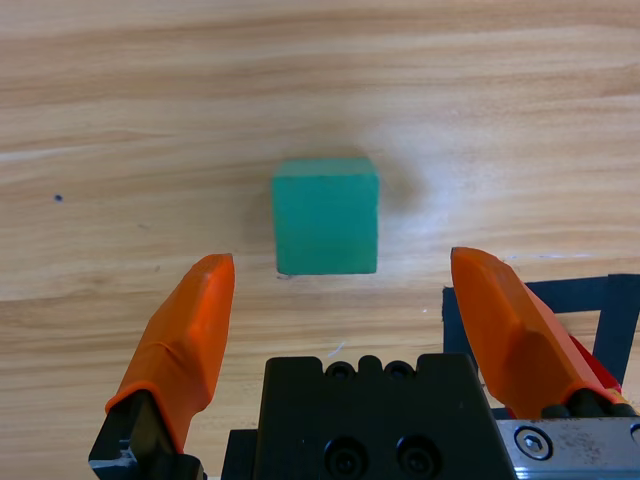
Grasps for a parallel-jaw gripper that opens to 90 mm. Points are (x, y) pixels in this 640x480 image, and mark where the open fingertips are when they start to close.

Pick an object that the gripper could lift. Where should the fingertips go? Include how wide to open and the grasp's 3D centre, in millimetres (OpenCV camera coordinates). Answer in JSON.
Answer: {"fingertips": [[258, 206], [394, 205]], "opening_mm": 62, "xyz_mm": [3, -17, 180]}

